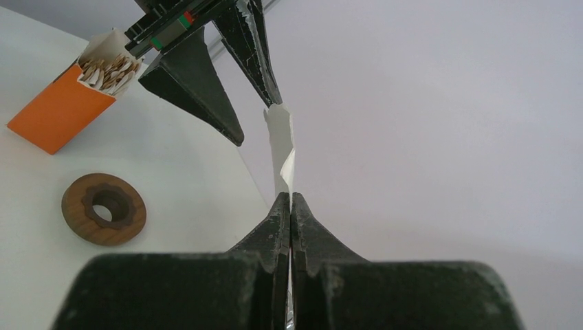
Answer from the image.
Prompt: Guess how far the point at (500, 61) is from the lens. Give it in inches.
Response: That's 22.0 in.

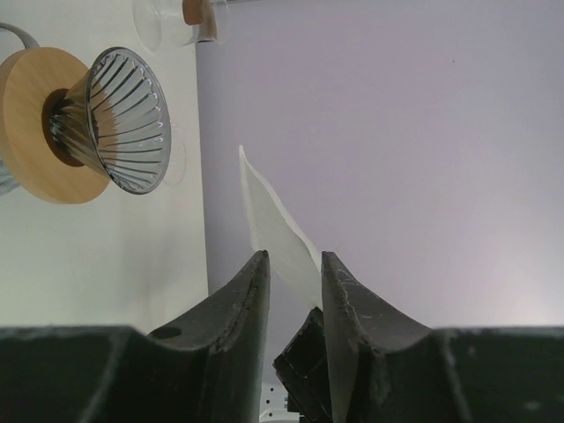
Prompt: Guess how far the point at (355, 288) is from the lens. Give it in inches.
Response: That's 3.9 in.

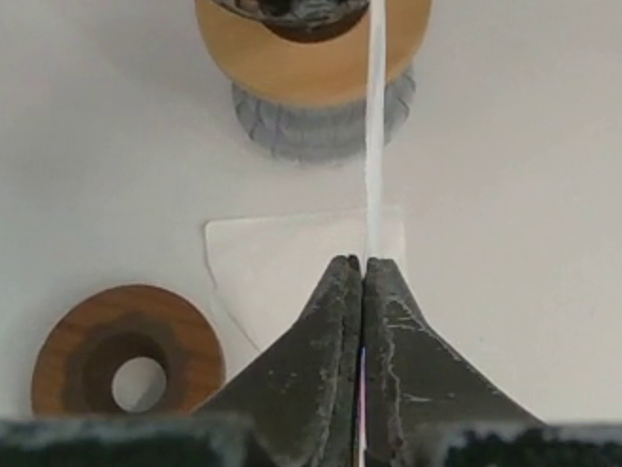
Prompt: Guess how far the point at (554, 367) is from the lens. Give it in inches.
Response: That's 17.2 in.

